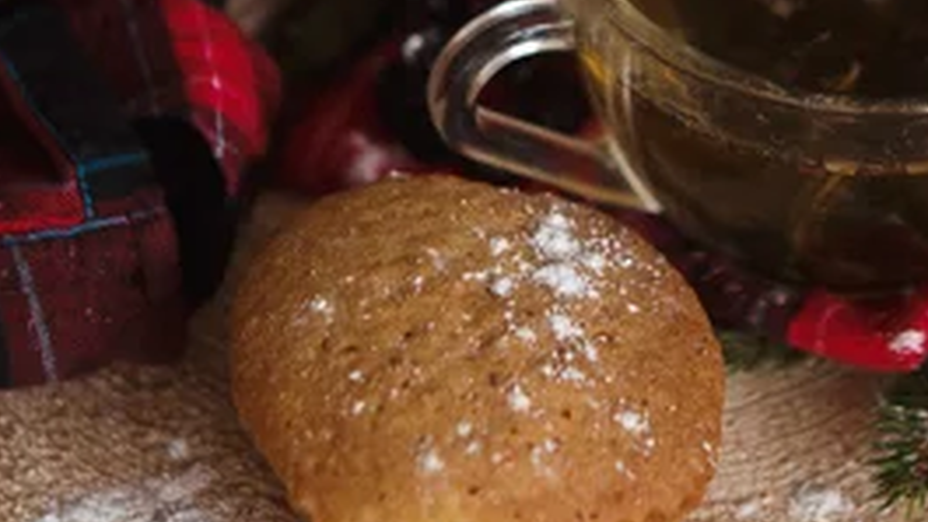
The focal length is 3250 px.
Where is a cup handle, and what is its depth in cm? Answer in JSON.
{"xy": [513, 131], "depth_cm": 49.2}
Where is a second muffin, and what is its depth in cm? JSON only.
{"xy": [478, 394], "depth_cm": 44.4}
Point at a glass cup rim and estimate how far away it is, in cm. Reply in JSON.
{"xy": [852, 103], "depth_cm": 45.2}
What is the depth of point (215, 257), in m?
0.489
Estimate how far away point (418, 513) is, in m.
0.435
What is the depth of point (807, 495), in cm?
47.6
